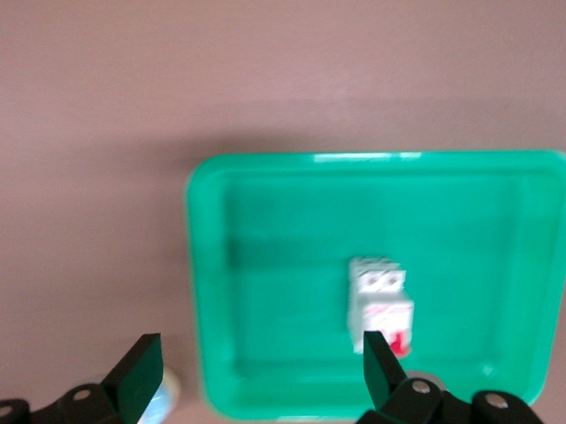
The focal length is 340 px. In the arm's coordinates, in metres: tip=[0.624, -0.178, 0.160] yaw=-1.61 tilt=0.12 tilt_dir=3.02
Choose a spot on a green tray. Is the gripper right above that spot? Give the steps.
Green tray: pixel (472, 221)
Where the gripper would land: (273, 237)
Gap right in the image ≈ 0.187 m
Gap up in the image ≈ 0.014 m
Image right, in the arm's axes = (cos(yaw), sin(yaw)) = (cos(-1.61), sin(-1.61)) = (-0.039, -0.999)
Image up, in the arm's axes = (-sin(yaw), cos(yaw)) = (0.999, -0.039)
Move = gap right · image right + gap up · image up = 0.187 · (-0.039, -0.999) + 0.014 · (0.999, -0.039) = (0.007, -0.187) m
Target = tip + move = (0.624, -0.178) + (0.007, -0.187) = (0.631, -0.365) m
Distance to move = √(0.007² + (-0.187)²) = 0.187 m
Lined up (within 0.02 m)? 0.187 ≥ 0.02, so no
